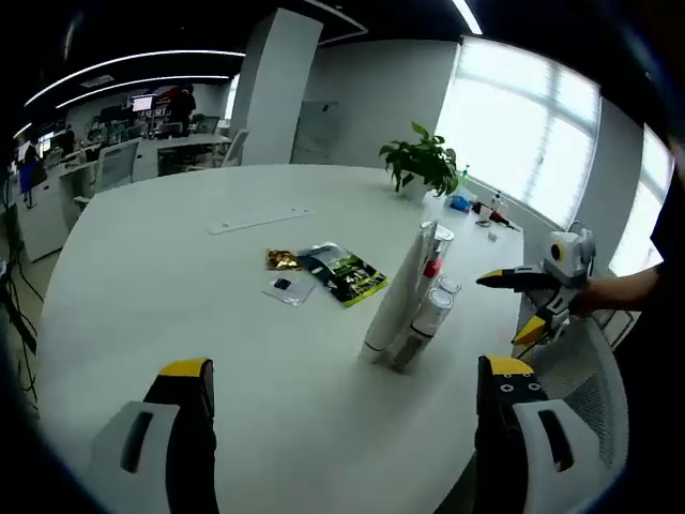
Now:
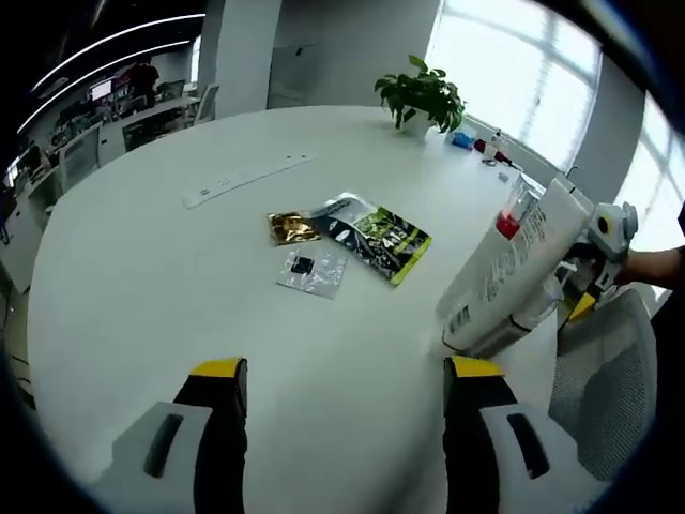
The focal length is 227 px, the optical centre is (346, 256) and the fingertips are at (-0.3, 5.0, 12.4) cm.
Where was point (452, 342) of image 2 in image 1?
[373, 344]
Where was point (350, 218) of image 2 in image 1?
[326, 260]
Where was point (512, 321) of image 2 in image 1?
[412, 327]
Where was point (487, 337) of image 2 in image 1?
[398, 341]
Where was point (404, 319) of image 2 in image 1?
[346, 329]
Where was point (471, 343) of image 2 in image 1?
[387, 345]
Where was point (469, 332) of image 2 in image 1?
[385, 336]
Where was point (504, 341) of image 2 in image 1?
[412, 345]
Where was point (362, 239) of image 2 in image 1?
[330, 274]
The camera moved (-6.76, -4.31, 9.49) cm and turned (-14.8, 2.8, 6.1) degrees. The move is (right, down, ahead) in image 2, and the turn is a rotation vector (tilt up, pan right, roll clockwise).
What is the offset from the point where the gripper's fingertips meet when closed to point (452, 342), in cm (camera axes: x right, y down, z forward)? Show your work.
Same point in image 1: (373, 344)
Lens distortion: too large to triangulate
Depth: about 16.4 cm
Right of the camera: about 8.8 cm
Down from the camera: about 7.1 cm
Offset = (right, down, depth) - fingertips = (8.8, 7.1, 16.4) - (-0.3, 5.0, 12.4) = (9.1, 2.1, 4.0) cm
Is that point where the fingertips would close? no
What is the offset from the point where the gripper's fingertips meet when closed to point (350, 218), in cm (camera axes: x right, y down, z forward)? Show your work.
Same point in image 1: (326, 260)
Lens distortion: small
With the camera's turn undone = (326, 260) rotated by (14.8, -2.8, -6.1) degrees = (311, 203)
Parallax in x = 311 - 350 = -39 px
Pixels from centre = 311 - 346 = -35 px
Depth = (focal length * move right - pixels from centre * move ahead) / parallax = (227 * (-6.76) - (-35) * 9.49) / (-39) = (-1534.52 - (-332.15)) / (-39) = -1202.37 / (-39) = 30.8 cm
Right of the camera = (x - centre x) * depth / focal length = (350 - 346) * 30.8 / 227 = 0.5 cm
Down from the camera = (y - centre y) * depth / focal length = (218 - 256) * 30.8 / 227 = -5.2 cm
Offset = (right, down, depth) - fingertips = (0.5, -5.2, 30.8) - (-0.3, 5.0, 12.4) = (0.8, -10.2, 18.4) cm
Is that point where the fingertips would close? no
